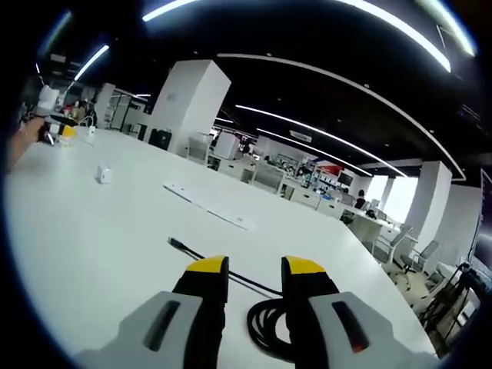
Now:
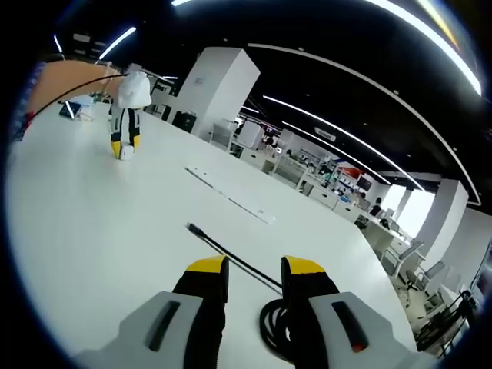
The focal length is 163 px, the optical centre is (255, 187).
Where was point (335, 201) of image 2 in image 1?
[318, 200]
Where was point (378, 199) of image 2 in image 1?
[361, 192]
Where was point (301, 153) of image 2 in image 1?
[279, 157]
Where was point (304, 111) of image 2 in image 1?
[278, 116]
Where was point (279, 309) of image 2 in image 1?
[265, 311]
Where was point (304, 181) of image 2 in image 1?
[285, 185]
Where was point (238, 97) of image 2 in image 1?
[211, 109]
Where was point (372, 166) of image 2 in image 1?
[351, 161]
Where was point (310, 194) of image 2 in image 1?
[291, 197]
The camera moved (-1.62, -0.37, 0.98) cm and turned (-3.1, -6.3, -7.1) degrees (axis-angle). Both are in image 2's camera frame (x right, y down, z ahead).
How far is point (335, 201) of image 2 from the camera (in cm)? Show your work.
Same point in image 1: (318, 200)
Lens distortion: too large to triangulate
Depth by eye ≈ 210.4 cm
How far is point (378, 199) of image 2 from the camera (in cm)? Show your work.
Same point in image 1: (361, 192)
Lens distortion: too large to triangulate
Depth by eye ≈ 386.4 cm
